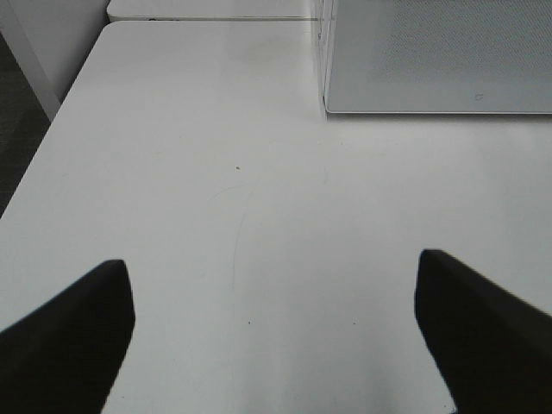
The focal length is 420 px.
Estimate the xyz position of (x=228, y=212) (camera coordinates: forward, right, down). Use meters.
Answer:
(0.450, -0.048, 0.026)

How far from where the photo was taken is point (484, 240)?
421mm

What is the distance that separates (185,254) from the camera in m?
0.418

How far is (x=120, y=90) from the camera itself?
59.6 centimetres

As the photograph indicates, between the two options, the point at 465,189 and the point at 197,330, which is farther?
the point at 465,189

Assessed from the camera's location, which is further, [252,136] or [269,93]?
[269,93]

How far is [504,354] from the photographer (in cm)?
8.1

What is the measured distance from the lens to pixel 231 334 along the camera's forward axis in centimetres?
36.5

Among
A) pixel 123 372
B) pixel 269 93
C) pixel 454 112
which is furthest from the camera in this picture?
pixel 269 93

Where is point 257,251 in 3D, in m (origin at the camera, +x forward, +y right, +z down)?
(0.419, -0.017, 0.062)

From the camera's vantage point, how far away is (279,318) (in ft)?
1.224

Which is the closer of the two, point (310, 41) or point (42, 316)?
point (42, 316)

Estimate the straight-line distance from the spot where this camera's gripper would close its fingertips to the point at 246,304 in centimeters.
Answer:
27.3

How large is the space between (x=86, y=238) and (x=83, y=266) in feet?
0.109

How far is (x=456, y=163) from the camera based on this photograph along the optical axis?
48.9 centimetres

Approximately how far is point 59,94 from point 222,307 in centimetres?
41.6

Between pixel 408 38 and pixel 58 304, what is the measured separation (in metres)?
0.435

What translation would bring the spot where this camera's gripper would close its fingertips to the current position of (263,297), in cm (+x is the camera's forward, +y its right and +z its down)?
(26.6, -1.0, 6.7)

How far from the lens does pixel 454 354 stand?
3.98 inches

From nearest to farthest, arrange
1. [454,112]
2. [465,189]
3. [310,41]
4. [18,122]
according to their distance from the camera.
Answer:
[465,189] < [454,112] < [310,41] < [18,122]

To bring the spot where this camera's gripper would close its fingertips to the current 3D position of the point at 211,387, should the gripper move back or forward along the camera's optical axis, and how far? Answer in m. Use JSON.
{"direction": "forward", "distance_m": 0.216}

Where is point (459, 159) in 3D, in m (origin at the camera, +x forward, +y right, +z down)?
(0.492, 0.212, -0.032)

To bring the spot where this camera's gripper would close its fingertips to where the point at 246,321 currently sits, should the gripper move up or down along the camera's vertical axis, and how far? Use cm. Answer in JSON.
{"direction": "down", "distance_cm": 8.4}

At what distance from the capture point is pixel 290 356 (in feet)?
1.153

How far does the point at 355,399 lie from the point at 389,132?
12.33 inches

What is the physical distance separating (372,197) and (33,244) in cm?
35.2

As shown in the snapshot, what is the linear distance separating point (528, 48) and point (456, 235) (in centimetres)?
21.3
